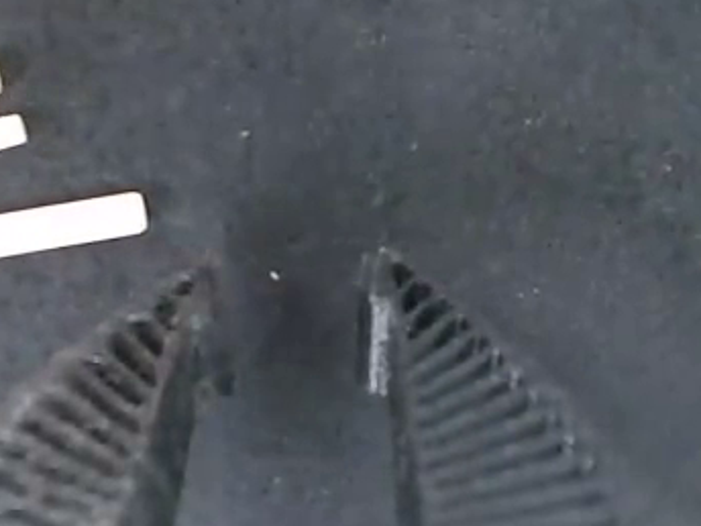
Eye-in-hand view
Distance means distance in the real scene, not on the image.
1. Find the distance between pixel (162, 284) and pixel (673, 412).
3.1 inches
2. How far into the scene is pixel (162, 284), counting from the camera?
5.2 inches
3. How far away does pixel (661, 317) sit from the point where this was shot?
5.6 inches
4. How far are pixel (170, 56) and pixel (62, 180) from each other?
0.9 inches
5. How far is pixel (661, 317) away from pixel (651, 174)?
0.8 inches
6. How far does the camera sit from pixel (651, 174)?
5.4 inches
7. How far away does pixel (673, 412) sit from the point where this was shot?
5.7 inches
